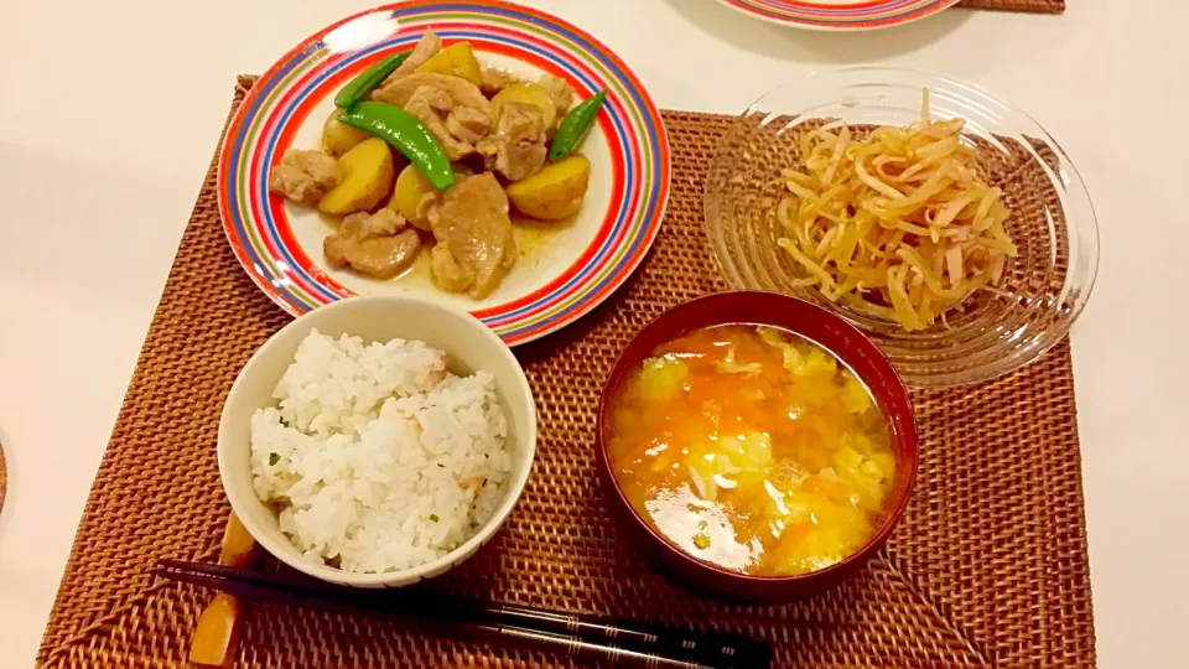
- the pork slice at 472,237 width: 33 millimeters
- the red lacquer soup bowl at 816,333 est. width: 109 millimeters
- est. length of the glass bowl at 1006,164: 168 millimeters
